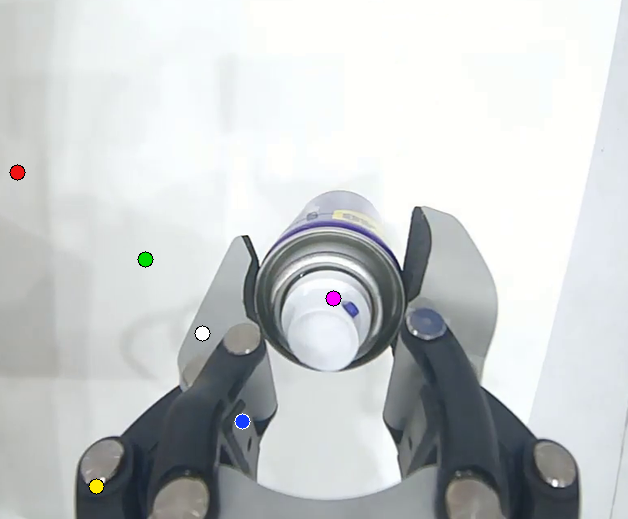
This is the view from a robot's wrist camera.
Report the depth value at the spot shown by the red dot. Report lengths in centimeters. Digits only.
23.2
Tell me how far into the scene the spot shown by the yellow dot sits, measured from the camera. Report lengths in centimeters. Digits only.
7.3
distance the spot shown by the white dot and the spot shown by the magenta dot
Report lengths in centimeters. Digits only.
3.3
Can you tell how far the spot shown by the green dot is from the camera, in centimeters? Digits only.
23.7
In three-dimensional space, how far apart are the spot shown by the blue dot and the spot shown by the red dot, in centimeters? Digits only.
23.0
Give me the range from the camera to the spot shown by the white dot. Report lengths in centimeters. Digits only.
9.9
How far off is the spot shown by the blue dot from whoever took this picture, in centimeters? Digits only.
8.8
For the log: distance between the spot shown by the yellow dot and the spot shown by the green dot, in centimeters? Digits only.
17.9
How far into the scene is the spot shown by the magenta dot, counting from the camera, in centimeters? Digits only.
9.3
